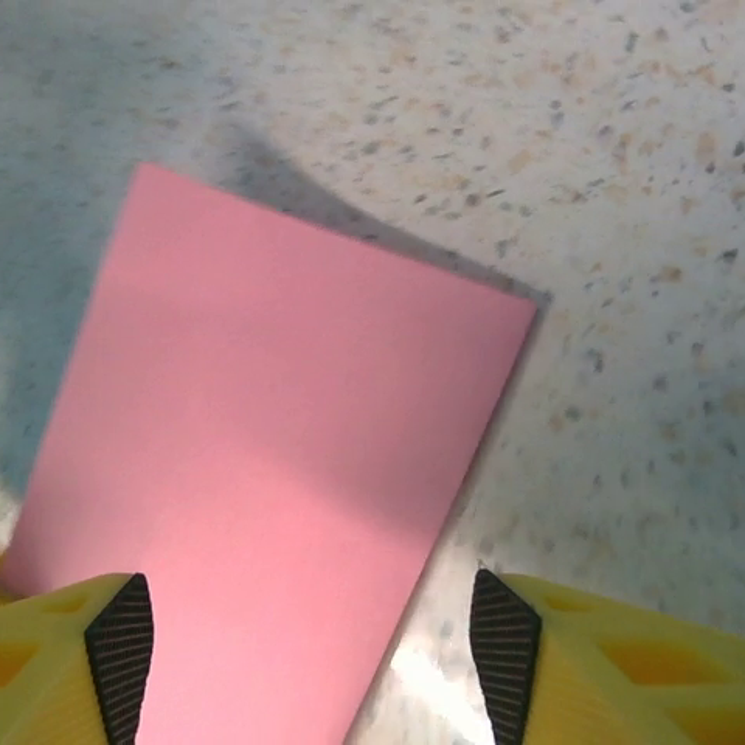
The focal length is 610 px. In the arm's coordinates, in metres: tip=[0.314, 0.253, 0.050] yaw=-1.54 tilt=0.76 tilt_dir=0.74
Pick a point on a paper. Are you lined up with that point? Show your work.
Paper: pixel (270, 450)
Going straight down, the gripper lands at: (412, 559)
Gap right in the picture ≈ -0.029 m
Gap up in the picture ≈ 0.023 m
Picture right, in the arm's axes = (cos(yaw), sin(yaw)) = (cos(-1.54), sin(-1.54)) = (0.031, -1.000)
Picture up, in the arm's axes = (-sin(yaw), cos(yaw)) = (1.000, 0.031)
Move = gap right × picture right + gap up × picture up = -0.029 × (0.031, -1.000) + 0.023 × (1.000, 0.031) = (0.022, 0.030) m
Goal = tip + move = (0.314, 0.253) + (0.022, 0.030) = (0.336, 0.283) m
Length of the move = √(0.022² + 0.030²) = 0.037 m
Lined up (within 0.02 m)? 0.037 ≥ 0.02, so no
